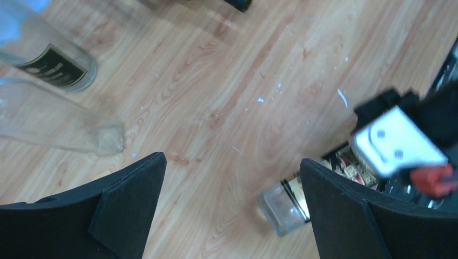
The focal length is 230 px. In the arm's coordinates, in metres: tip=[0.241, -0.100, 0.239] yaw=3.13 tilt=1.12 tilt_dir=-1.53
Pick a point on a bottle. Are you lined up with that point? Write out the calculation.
Bottle: at (37, 50)
Going straight down, the gripper lands at: (249, 178)
Offset right in the image ≈ -0.283 m
Offset up in the image ≈ 0.161 m
Image right, in the arm's axes = (cos(yaw), sin(yaw)) = (cos(3.13), sin(3.13)) = (-1.000, 0.012)
Image up, in the arm's axes = (-sin(yaw), cos(yaw)) = (-0.012, -1.000)
Move = offset right × image right + offset up × image up = -0.283 × (-1.000, 0.012) + 0.161 × (-0.012, -1.000) = (0.281, -0.164) m
New position = tip + move = (0.241, -0.100) + (0.281, -0.164) = (0.522, -0.264) m
Distance to move = √(0.281² + (-0.164)²) = 0.325 m
Lined up (within 0.02 m)? 0.325 ≥ 0.02, so no
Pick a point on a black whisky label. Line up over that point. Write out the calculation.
Black whisky label: at (53, 67)
Going straight down, the gripper lands at: (249, 178)
Offset right in the image ≈ -0.289 m
Offset up in the image ≈ 0.155 m
Image right, in the arm's axes = (cos(yaw), sin(yaw)) = (cos(3.13), sin(3.13)) = (-1.000, 0.012)
Image up, in the arm's axes = (-sin(yaw), cos(yaw)) = (-0.012, -1.000)
Move = offset right × image right + offset up × image up = -0.289 × (-1.000, 0.012) + 0.155 × (-0.012, -1.000) = (0.287, -0.158) m
New position = tip + move = (0.241, -0.100) + (0.287, -0.158) = (0.528, -0.258) m
Distance to move = √(0.287² + (-0.158)²) = 0.328 m
Lined up already (within 0.02 m)? 0.328 ≥ 0.02, so no
